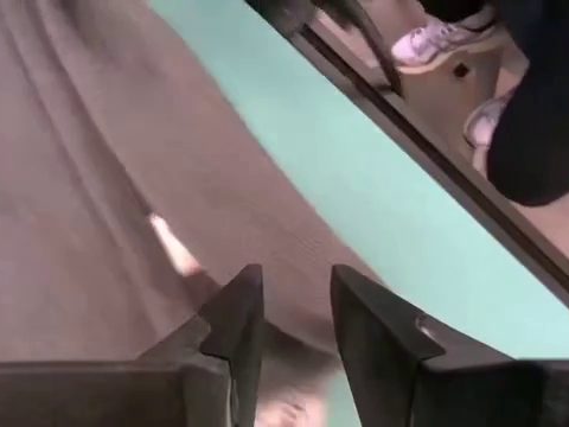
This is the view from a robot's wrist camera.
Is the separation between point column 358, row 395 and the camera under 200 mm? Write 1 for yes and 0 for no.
1
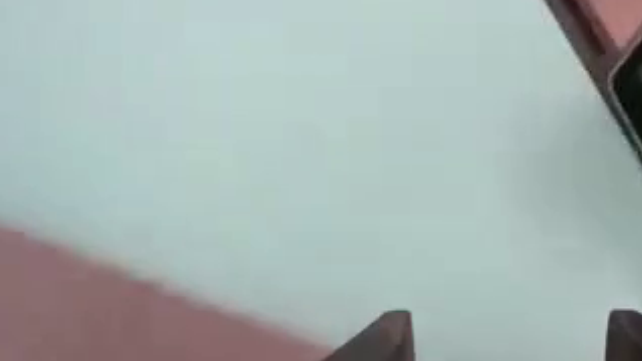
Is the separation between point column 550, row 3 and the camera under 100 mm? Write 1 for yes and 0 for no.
0
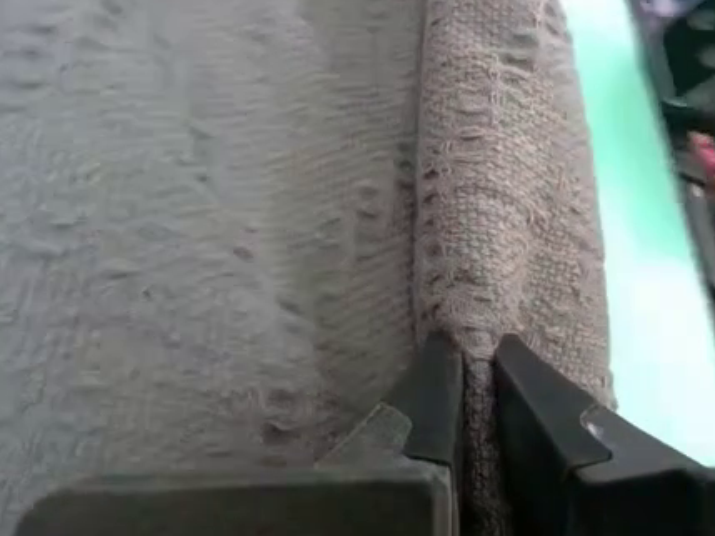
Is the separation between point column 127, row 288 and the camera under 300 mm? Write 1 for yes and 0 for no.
1
